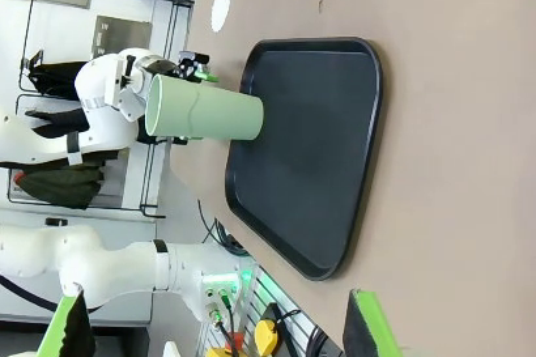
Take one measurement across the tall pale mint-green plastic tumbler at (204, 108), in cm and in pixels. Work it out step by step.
Physical size ≈ 7.3 cm
Edge pixels: (202, 137), (206, 85)
Apparent size = √((206 - 202)² + (137 - 85)²) = 52 px
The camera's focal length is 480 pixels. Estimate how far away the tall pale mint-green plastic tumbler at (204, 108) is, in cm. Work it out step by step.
Distance = focal length × physical size / apparent size = 480 × 7.3 / 52 = 67.4 cm
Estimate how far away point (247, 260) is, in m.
0.998
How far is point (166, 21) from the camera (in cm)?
423.0
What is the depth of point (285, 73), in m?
0.627
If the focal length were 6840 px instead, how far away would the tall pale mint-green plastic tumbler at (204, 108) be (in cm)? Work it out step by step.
Distance = focal length × physical size / apparent size = 6840 × 7.3 / 52 = 960.2 cm
